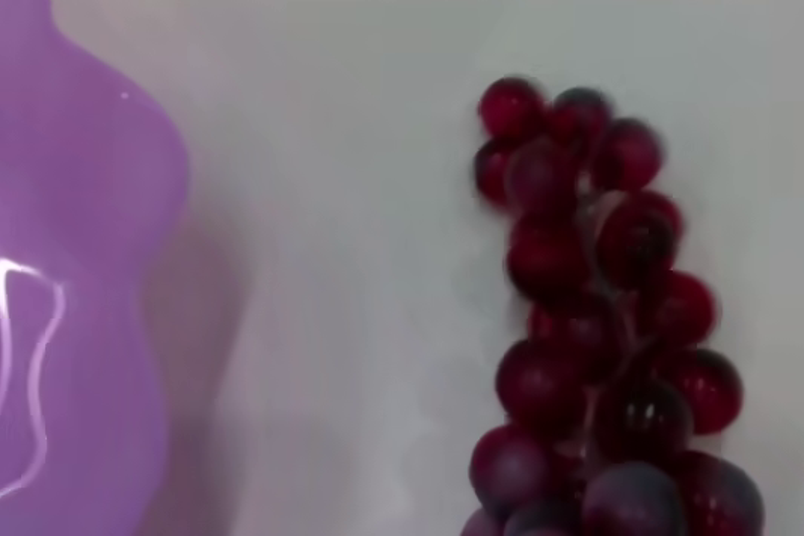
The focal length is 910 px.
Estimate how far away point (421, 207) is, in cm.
26.6
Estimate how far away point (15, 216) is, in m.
0.271
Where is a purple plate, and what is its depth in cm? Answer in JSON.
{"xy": [9, 129], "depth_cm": 26.8}
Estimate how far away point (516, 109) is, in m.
0.261
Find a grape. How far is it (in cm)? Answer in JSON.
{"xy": [706, 378], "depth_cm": 22.8}
